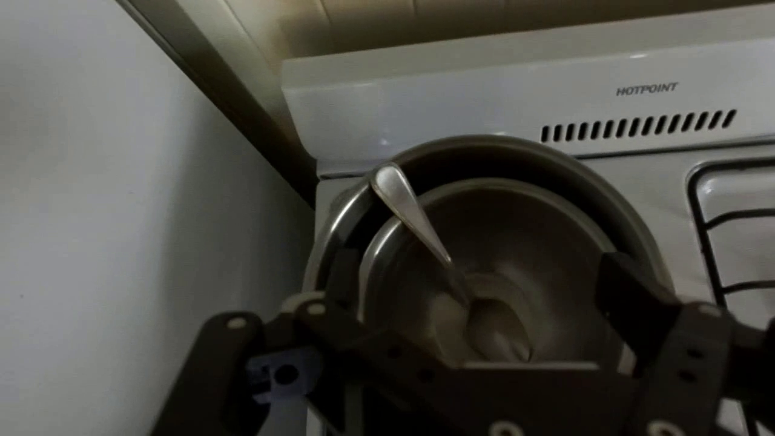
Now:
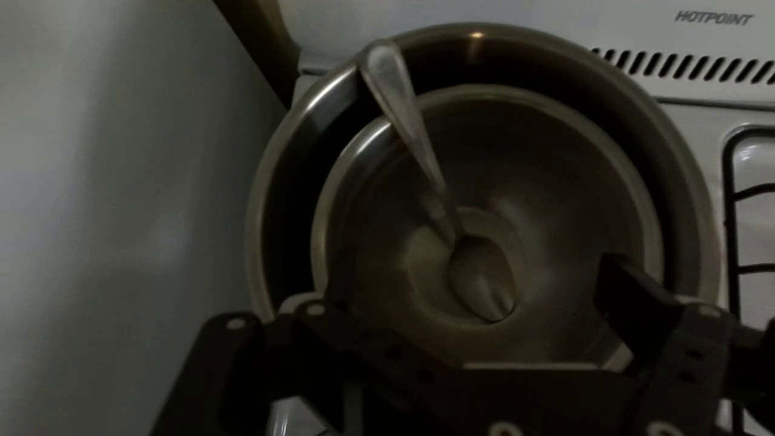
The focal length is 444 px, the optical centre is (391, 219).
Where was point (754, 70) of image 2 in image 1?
[694, 120]
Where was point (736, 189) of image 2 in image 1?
[705, 219]
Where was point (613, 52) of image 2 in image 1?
[572, 125]
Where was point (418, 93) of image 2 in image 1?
[418, 195]
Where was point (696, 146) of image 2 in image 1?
[663, 188]
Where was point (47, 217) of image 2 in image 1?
[139, 337]
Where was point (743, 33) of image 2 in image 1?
[674, 96]
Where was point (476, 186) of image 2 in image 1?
[479, 256]
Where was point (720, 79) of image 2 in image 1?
[668, 131]
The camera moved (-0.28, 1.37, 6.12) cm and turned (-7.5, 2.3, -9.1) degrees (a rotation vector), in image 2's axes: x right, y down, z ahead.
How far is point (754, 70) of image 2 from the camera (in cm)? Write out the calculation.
Match in image 1: (694, 120)
Lens distortion: small
With the camera's turn undone = (694, 120) rotated by (7.5, -2.3, 9.1) degrees = (694, 110)
Parallax in x = 694 - 754 = -60 px
Pixels from centre = 694 - 391 = 303 px
Depth = (focal length * move right - pixels from centre * move ahead) / parallax = (444 * (-0.28) - 303 * 6.12) / (-60) = (-124.32 - 1854.36) / (-60) = -1978.68 / (-60) = 33.0 cm
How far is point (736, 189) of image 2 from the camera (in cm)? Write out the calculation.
Match in image 1: (705, 219)
Lens distortion: small
With the camera's turn undone = (705, 219) rotated by (7.5, -2.3, 9.1) degrees = (680, 209)
Parallax in x = 680 - 736 = -56 px
Pixels from centre = 680 - 391 = 289 px
Depth = (focal length * move right - pixels from centre * move ahead) / parallax = (444 * (-0.28) - 289 * 6.12) / (-56) = (-124.32 - 1768.68) / (-56) = -1893 / (-56) = 33.8 cm
